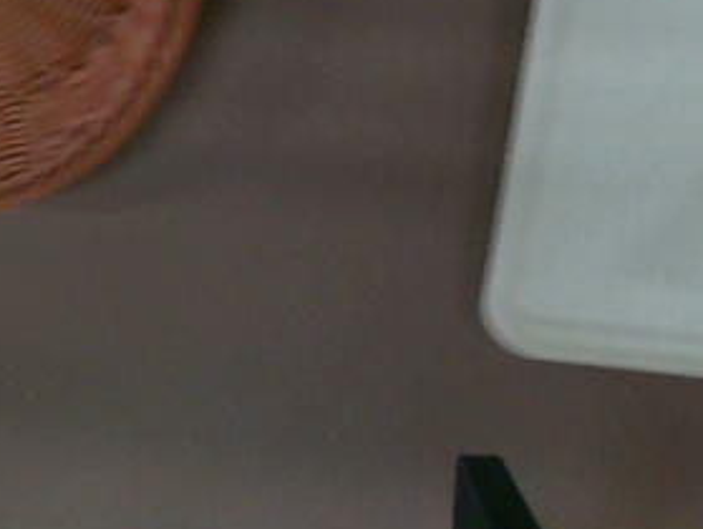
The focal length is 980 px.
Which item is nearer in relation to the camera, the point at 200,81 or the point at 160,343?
the point at 200,81

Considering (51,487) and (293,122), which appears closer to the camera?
(293,122)

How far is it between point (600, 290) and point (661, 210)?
53 mm

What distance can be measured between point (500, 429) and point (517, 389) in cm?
2.8

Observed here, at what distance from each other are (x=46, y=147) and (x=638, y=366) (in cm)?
32.7

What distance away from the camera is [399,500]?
595 millimetres

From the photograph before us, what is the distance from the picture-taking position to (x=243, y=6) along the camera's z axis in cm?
46.0

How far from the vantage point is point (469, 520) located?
0.14 m

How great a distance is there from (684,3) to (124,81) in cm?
26.0

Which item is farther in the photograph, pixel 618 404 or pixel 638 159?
pixel 618 404

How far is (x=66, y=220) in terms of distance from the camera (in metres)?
0.52

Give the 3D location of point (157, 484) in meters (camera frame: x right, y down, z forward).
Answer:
(-0.118, 0.132, 0.599)

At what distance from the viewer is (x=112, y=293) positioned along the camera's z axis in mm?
538

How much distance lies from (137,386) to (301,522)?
13.1 cm

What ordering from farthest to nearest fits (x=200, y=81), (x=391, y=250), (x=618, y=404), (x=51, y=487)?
(x=51, y=487) > (x=618, y=404) > (x=391, y=250) > (x=200, y=81)

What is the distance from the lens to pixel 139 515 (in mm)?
611

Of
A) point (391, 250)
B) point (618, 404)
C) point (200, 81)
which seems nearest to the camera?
point (200, 81)

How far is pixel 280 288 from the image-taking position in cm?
53.3

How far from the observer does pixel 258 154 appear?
1.629 ft

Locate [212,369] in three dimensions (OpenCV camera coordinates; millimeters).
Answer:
(-79, 59, 559)

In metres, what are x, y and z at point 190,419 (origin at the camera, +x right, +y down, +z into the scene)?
(-0.095, 0.090, 0.576)

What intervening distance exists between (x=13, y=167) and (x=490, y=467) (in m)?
0.37

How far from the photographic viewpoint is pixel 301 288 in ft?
1.75
